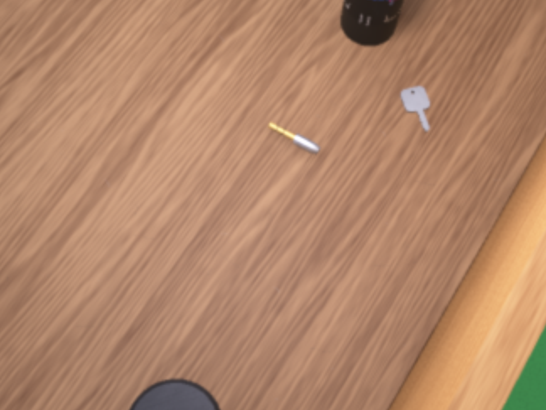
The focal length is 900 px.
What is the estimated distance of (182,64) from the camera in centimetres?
91.2

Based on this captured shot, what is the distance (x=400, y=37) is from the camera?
931mm

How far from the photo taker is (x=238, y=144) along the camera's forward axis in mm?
882

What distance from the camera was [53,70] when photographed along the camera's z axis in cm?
90.6
